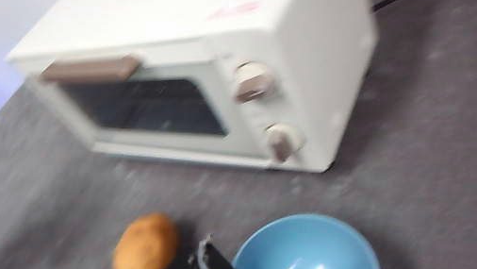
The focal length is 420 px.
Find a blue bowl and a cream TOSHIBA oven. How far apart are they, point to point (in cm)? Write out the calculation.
Blue bowl: at (309, 264), depth ~ 39.3 cm
Cream TOSHIBA oven: at (225, 55), depth ~ 35.1 cm
Gap across the image ~ 19.9 cm
Depth gap = 39.3 - 35.1 = 4.2 cm
Straight-line distance = sqrt(gap across the image**2 + depth gap**2) = sqrt(19.9**2 + 4.2**2) = 20.3 cm
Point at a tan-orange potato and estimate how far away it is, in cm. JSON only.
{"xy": [146, 248], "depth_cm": 43.5}
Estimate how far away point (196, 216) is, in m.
0.504
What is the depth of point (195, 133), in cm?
48.4
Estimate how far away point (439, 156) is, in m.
0.416
